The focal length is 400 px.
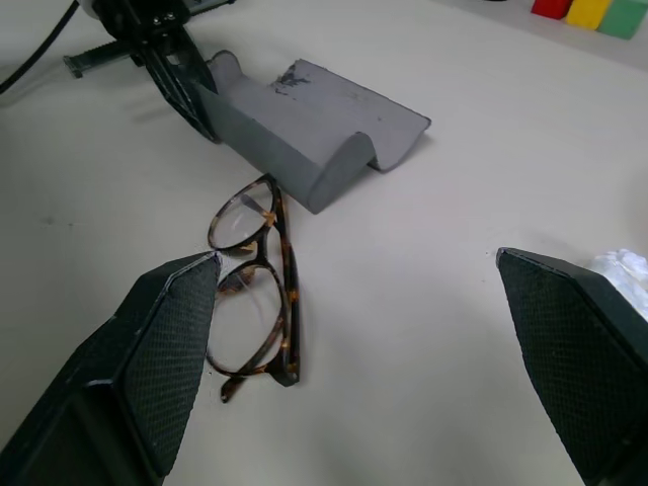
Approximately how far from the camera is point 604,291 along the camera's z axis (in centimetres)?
7.0

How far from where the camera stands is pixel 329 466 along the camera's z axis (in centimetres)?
14.9

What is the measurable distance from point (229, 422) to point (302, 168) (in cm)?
14.3

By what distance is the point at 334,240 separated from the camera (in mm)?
233

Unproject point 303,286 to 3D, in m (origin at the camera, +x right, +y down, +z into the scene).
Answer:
(-0.009, 0.023, 0.209)

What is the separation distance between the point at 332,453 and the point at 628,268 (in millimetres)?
156

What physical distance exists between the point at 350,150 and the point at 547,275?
0.182m

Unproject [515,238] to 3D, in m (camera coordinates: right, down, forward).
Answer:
(0.116, -0.003, 0.236)

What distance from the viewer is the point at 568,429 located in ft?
0.237

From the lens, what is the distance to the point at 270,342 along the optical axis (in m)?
0.186

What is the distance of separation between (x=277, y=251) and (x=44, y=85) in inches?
10.92

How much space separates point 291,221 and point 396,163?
93mm

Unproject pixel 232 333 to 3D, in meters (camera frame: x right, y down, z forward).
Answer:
(-0.042, 0.043, 0.189)

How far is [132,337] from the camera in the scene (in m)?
0.062

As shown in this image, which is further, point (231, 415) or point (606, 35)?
point (606, 35)

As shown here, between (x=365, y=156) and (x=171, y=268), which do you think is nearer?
(x=171, y=268)

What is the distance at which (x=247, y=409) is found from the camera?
165 millimetres

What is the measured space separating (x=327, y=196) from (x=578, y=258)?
15.0 cm

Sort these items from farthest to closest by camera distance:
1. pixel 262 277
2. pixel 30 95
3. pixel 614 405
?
pixel 30 95 → pixel 262 277 → pixel 614 405

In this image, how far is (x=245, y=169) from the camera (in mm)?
274

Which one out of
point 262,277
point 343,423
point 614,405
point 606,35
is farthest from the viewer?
point 606,35

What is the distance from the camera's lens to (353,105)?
12.80 inches

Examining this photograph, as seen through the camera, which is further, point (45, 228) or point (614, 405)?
point (45, 228)
